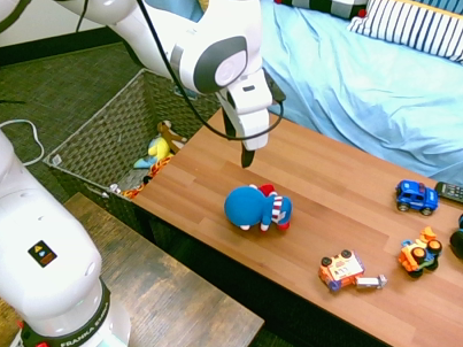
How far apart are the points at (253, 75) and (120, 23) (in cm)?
32.6
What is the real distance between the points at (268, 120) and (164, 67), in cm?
19.9
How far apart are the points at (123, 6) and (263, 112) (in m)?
0.360
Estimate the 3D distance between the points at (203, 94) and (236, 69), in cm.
6.2
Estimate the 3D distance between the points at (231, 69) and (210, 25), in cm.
7.0
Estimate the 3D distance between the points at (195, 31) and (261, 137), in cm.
22.0
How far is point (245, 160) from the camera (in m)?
0.897
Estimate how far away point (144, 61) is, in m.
0.700
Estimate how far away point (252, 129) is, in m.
0.772
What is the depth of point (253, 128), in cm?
77.2
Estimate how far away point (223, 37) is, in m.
0.663
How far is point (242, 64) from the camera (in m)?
0.693
